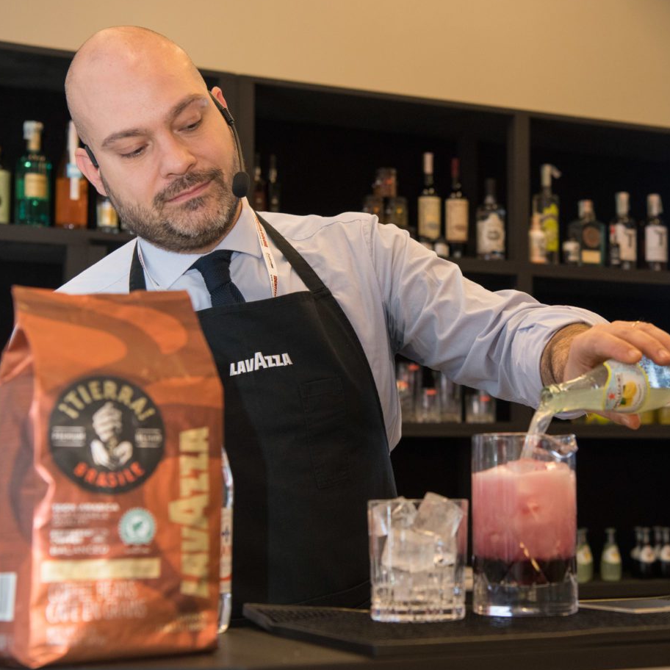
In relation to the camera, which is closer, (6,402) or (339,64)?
(6,402)

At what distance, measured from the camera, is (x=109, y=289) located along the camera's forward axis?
173 cm

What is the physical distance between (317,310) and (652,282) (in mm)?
2039

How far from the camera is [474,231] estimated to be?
3308 mm

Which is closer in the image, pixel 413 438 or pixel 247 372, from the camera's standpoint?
pixel 247 372

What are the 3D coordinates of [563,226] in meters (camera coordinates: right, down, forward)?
(0.81, -0.38, 3.70)

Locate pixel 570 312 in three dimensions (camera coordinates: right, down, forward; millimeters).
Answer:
(307, -29, 1358)

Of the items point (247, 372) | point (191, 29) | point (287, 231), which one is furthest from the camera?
point (191, 29)

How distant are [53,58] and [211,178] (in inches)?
54.1

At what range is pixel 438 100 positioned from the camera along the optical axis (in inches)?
123

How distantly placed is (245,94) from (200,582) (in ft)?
7.39

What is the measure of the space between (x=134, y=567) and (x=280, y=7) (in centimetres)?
265

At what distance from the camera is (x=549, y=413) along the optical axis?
1099 mm

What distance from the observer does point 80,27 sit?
114 inches

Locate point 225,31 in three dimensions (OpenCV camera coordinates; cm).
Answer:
(-32, -89, 306)

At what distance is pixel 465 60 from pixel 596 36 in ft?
1.75

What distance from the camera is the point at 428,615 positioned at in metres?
0.91

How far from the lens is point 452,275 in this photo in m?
1.67

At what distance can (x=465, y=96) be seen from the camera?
134 inches

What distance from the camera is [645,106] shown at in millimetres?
3625

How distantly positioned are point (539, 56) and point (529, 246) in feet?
2.41

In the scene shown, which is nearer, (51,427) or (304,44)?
(51,427)

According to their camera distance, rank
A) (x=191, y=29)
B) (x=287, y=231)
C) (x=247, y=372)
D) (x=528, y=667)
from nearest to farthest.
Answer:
(x=528, y=667) < (x=247, y=372) < (x=287, y=231) < (x=191, y=29)
